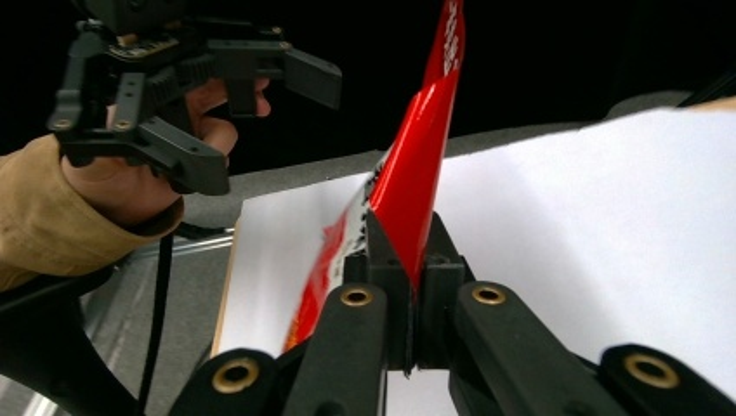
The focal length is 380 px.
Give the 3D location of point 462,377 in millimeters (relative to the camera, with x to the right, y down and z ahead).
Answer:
(18, 32, 71)

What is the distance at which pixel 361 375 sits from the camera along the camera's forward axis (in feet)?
0.17

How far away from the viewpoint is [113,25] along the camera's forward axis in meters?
0.18

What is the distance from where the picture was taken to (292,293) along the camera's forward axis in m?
0.27

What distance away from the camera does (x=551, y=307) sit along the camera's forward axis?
0.756 ft

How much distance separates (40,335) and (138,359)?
0.93m

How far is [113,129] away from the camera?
155mm

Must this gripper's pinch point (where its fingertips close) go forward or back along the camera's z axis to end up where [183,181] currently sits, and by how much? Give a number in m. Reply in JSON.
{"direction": "forward", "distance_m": 0.048}

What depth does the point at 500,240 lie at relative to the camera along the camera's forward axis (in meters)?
0.27

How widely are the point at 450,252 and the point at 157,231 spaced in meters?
0.26

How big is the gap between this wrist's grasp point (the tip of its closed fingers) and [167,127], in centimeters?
11.3

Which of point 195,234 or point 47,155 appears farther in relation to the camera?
point 195,234

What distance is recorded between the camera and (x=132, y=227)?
0.27 metres

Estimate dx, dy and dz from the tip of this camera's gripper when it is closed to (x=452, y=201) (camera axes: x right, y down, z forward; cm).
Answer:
(6.0, -1.1, 19.7)

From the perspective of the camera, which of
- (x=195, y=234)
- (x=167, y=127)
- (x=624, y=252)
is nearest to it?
(x=167, y=127)

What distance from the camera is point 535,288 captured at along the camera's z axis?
0.793 feet

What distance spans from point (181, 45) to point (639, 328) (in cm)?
30.1

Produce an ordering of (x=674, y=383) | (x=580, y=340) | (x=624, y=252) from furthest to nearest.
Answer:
1. (x=624, y=252)
2. (x=580, y=340)
3. (x=674, y=383)

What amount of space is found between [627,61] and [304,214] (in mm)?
1240

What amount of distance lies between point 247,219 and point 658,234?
12.53 inches

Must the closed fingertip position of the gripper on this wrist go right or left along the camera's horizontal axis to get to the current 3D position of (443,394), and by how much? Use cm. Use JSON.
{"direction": "right", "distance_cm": 3.3}

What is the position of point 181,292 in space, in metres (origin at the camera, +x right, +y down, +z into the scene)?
(-0.592, 0.269, 1.196)

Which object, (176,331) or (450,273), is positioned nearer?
(450,273)

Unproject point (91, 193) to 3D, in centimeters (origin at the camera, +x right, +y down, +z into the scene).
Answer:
(-17.0, -0.9, 23.0)

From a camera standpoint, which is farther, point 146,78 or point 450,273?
point 146,78

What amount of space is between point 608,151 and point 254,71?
0.29 m

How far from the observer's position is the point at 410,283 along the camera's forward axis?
7.8 centimetres
